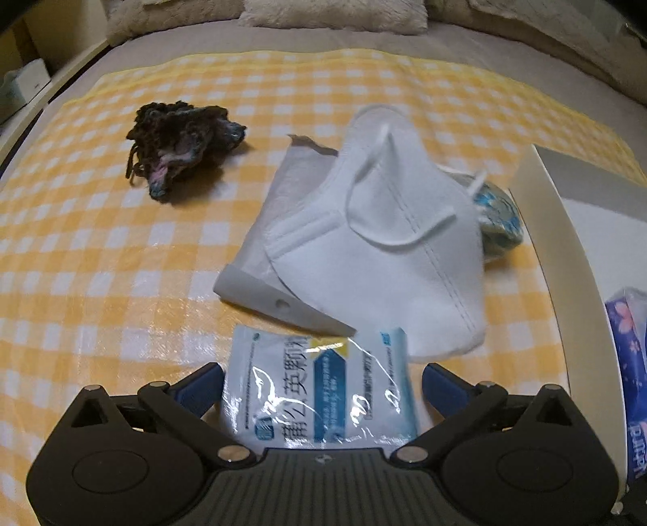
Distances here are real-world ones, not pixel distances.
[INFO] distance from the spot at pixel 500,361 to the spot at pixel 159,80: 47 centimeters.
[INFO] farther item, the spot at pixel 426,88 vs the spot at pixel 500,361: The spot at pixel 426,88.
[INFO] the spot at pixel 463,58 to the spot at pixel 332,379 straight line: 52 centimeters.
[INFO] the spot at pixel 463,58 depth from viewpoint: 34 centimeters.
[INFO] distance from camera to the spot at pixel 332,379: 14 centimeters.
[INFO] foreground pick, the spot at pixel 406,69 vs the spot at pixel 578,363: The spot at pixel 578,363.
